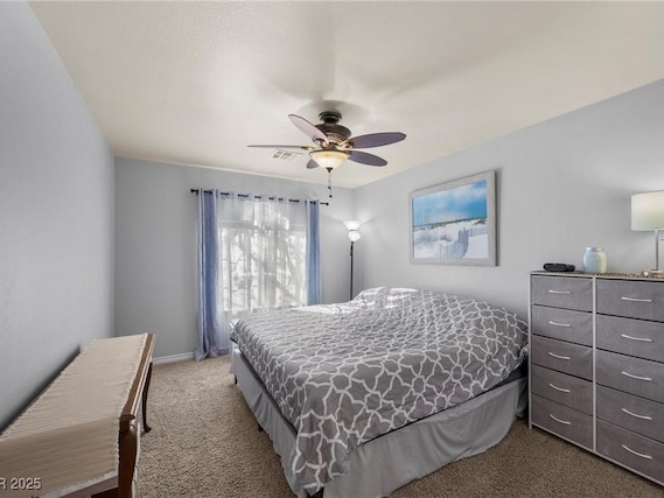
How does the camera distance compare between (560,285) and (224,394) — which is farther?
(224,394)

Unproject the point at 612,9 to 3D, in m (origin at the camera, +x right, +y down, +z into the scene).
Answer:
(1.34, -1.14, 1.30)

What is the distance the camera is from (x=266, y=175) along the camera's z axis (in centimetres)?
437

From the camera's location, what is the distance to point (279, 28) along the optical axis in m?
1.51

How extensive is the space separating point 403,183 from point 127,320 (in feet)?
12.8

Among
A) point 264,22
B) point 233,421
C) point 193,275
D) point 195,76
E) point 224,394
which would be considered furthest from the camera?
point 193,275

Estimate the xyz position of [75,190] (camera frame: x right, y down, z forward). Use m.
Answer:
(-1.71, -0.39, 2.06)

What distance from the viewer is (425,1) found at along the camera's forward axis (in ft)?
4.31

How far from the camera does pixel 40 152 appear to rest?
4.97 feet

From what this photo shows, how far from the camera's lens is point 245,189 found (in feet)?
14.0

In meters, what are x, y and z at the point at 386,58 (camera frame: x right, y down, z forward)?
(0.33, -1.13, 1.70)

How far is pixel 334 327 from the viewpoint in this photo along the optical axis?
2741mm

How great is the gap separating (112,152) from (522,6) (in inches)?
157

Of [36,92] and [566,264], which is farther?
[566,264]

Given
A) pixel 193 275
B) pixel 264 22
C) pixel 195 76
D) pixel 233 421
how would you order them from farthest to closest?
pixel 193 275 > pixel 233 421 > pixel 195 76 > pixel 264 22

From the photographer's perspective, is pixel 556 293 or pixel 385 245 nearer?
pixel 556 293

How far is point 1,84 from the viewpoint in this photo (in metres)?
1.17

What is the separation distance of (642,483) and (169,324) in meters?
4.52

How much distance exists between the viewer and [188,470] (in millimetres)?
1938

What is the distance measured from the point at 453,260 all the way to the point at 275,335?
6.98 ft

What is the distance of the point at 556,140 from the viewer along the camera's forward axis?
2.39m

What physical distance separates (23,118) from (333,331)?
2.26m

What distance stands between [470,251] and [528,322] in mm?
964
